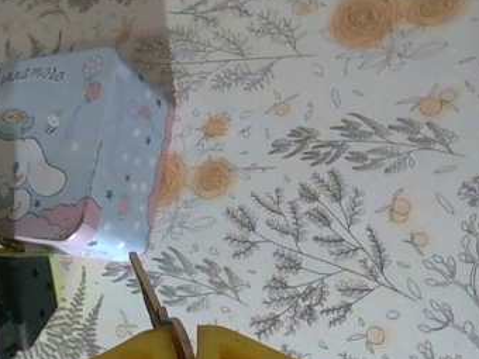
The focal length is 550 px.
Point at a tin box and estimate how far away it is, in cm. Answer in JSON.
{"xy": [52, 158], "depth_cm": 33.6}
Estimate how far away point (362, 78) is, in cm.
33.8
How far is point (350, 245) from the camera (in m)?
0.304
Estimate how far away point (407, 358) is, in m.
0.270
